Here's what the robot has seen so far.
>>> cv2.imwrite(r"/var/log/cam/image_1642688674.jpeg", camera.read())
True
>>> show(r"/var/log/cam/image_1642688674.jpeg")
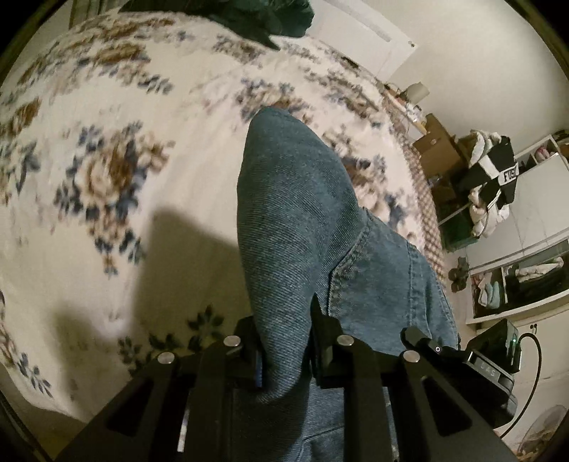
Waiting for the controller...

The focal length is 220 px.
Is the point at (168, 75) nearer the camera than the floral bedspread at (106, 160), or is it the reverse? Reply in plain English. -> The floral bedspread at (106, 160) is closer.
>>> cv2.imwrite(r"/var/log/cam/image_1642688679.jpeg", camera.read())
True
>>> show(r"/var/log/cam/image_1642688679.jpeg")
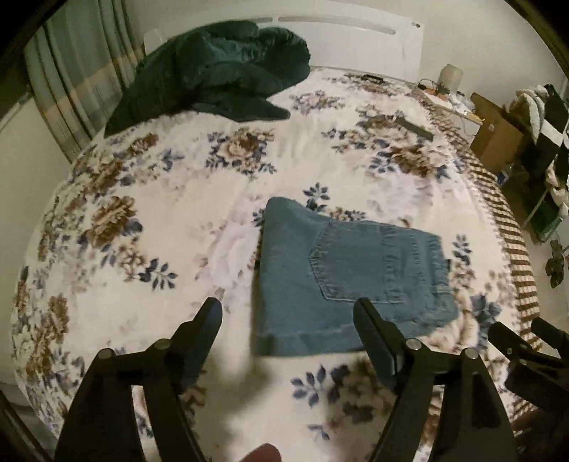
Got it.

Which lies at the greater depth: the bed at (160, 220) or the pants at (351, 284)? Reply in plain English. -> The bed is the farther one.
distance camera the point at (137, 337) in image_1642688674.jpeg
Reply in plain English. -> Roughly 203 millimetres from the viewpoint.
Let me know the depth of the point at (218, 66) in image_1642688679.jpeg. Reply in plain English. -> Estimated at 586 millimetres.
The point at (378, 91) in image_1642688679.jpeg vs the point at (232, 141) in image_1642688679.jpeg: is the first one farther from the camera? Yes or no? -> Yes
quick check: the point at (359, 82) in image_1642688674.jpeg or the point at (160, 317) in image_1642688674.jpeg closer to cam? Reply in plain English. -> That would be the point at (160, 317) in image_1642688674.jpeg.
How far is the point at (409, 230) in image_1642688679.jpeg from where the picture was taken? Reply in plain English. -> 353 millimetres from the camera.
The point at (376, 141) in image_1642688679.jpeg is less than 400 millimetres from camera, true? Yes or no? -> No
